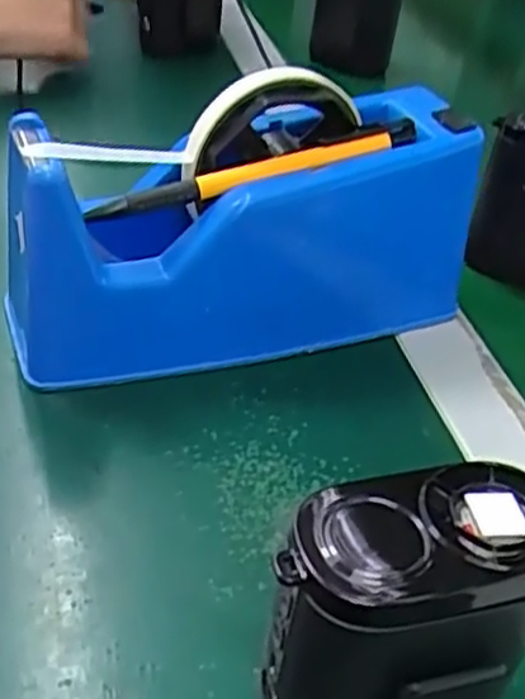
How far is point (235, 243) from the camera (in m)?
0.32
